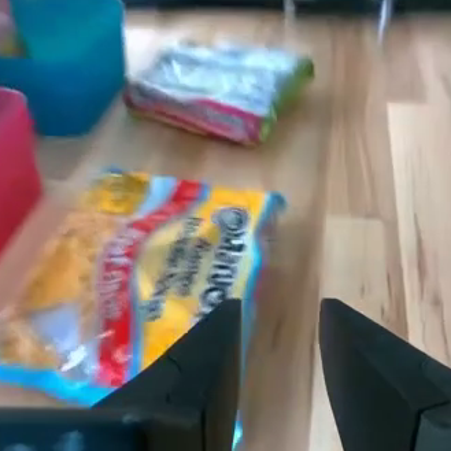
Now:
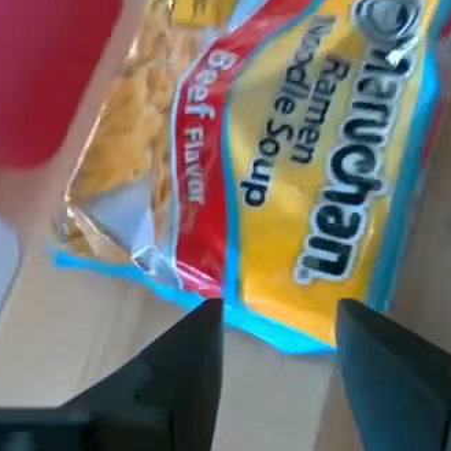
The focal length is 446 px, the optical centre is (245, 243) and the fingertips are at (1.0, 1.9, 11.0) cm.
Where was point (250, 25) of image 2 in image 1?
[150, 216]
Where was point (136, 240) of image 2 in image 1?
[65, 340]
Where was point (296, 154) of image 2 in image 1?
[179, 290]
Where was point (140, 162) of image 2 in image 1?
[71, 290]
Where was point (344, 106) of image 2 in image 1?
[208, 266]
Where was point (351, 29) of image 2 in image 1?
[211, 225]
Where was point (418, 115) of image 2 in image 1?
[252, 272]
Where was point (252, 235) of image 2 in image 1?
[150, 338]
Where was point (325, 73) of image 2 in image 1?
[197, 247]
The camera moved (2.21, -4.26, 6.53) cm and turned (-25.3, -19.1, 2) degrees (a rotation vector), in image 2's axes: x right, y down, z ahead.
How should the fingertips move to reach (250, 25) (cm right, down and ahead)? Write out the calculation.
Match in image 1: (150, 216)
Lens distortion: small
Corrected for the turn = (150, 216) rotated by (25.3, 19.1, -2) degrees = (296, 0)
Shift in x = 296 − 250 = 46 px
Pixels from centre = 296 − 245 = 51 px
Depth = (focal length × move right − pixels from centre × move ahead) / shift = (446 × 2.21 − 51 × 6.53) / 46 = (985.66 − 333.03) / 46 = 652.63 / 46 = 14.2 cm
Right of the camera = (x − centre x) × depth / focal length = (250 − 245) × 14.2 / 446 = 0.2 cm
Down from the camera = (y − centre y) × depth / focal length = (25 − 243) × 14.2 / 446 = -6.9 cm
Offset = (right, down, depth) − fingertips = (0.2, -6.9, 14.2) − (1.0, 1.9, 11.0) = (-0.8, -8.8, 3.2) cm
Between the fingers? no
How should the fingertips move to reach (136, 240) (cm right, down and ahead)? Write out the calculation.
Match in image 1: (65, 340)
Lens distortion: small
Corrected for the turn = (65, 340) rotated by (25.3, 19.1, -2) degrees = (224, 142)
Shift in y = 142 − 240 = -98 px
Pixels from centre = 142 − 243 = -101 px
Depth = (focal length × move down − pixels from centre × move ahead) / shift = (446 × (-4.26) − (-101) × 6.53) / (-98) = (-1899.96 − (-659.53)) / (-98) = -1240.43 / (-98) = 12.7 cm
Right of the camera = (x − centre x) × depth / focal length = (136 − 245) × 12.7 / 446 = -3.1 cm
Down from the camera = (y − centre y) × depth / focal length = (240 − 243) × 12.7 / 446 = -0.1 cm
Offset = (right, down, depth) − fingertips = (-3.1, -0.1, 12.7) − (1.0, 1.9, 11.0) = (-4.1, -2.0, 1.7) cm
Between the fingers? no
